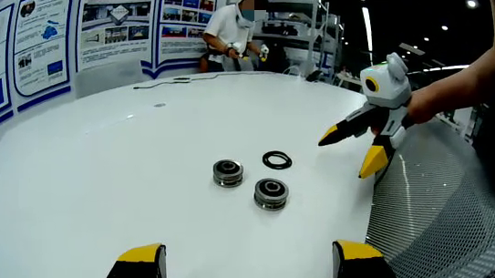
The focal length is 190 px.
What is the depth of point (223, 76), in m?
1.244
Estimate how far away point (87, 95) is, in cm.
72.8
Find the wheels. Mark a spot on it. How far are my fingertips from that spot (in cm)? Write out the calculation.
Where the fingertips would meet: pixel (251, 246), depth ≈ 11.6 cm
Wheels: pixel (228, 172), depth ≈ 25.1 cm
Forward = object depth − fingertip depth = 25.1 − 11.6 = 13.5 cm
Right of the fingertips ≈ -2.7 cm
Down from the fingertips ≈ -3.7 cm
Straight-line distance = √(forward² + right² + down²) = √(13.5² + (-2.7)² + (-3.7)²) = 14.3 cm
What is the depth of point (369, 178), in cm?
29.6
